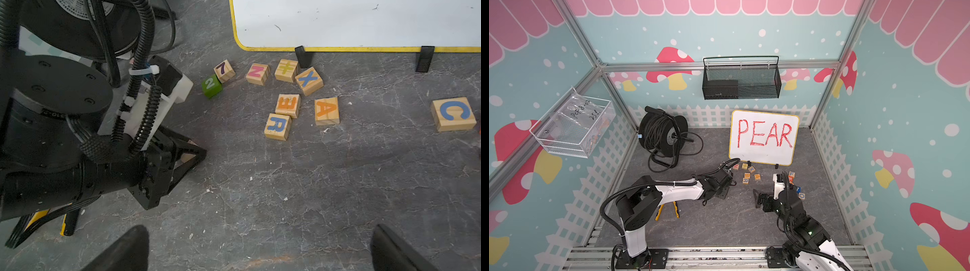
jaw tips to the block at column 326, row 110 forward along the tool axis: 20 centimetres
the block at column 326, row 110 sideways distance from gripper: Right by 8 centimetres
